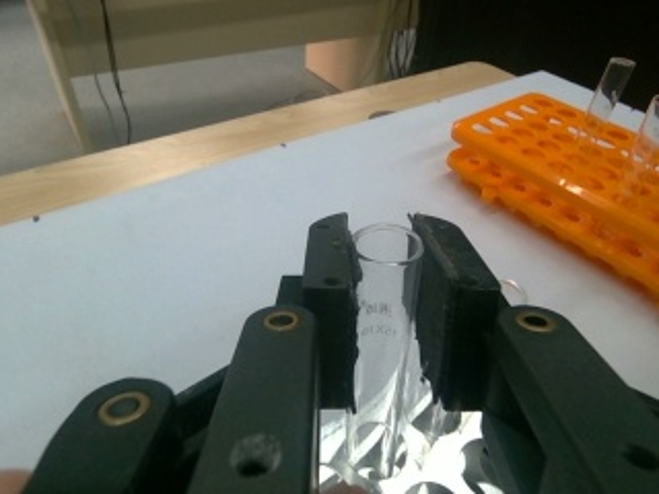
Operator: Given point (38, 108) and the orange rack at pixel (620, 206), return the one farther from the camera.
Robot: Point (38, 108).
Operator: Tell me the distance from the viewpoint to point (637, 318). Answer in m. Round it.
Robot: 0.27 meters.
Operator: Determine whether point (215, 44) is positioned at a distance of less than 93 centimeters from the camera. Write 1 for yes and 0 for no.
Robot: 0
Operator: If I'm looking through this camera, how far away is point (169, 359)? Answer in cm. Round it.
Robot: 24 centimeters.
